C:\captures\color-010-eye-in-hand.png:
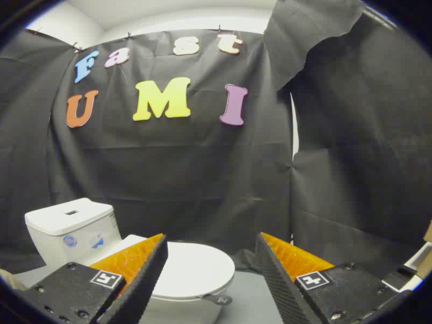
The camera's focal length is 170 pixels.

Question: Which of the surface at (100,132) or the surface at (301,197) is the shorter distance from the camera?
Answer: The surface at (301,197).

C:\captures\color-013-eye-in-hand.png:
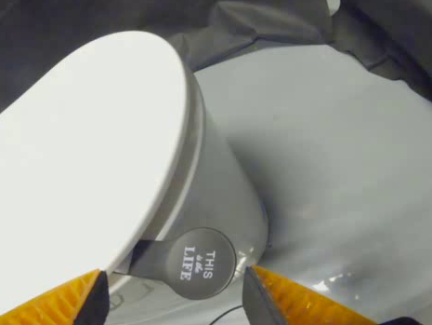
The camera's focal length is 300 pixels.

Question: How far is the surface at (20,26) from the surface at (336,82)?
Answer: I get 880 mm.

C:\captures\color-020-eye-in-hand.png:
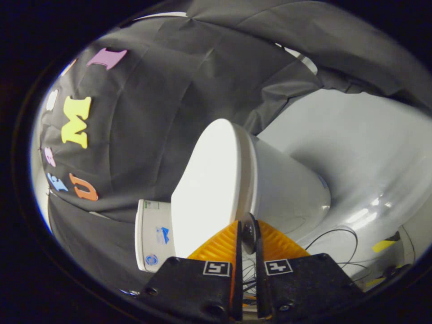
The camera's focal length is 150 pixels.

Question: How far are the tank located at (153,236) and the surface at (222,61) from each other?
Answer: About 960 mm.

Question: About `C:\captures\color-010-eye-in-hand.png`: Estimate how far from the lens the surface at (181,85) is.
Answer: Estimated at 1042 mm.

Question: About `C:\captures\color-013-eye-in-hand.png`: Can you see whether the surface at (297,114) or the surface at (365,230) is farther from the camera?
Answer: The surface at (297,114) lies farther out.

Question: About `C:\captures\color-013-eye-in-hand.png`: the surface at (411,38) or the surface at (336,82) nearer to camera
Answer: the surface at (411,38)

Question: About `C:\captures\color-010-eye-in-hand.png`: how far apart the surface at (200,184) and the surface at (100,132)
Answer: Around 857 mm.

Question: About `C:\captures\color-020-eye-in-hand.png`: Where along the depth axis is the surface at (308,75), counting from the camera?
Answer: It's 533 mm away.

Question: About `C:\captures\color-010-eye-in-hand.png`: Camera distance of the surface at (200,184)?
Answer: Roughly 1093 mm.

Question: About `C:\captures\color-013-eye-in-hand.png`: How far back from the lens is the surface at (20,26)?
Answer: That's 639 mm.

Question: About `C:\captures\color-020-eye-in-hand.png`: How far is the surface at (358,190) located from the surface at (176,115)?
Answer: I'd say 960 mm.

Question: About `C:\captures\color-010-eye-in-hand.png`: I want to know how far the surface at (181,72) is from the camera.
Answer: Close to 1036 mm.

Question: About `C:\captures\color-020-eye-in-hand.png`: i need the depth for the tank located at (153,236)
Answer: The depth is 417 mm.

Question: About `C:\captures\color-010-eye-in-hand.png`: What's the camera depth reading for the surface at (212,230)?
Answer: The depth is 1096 mm.

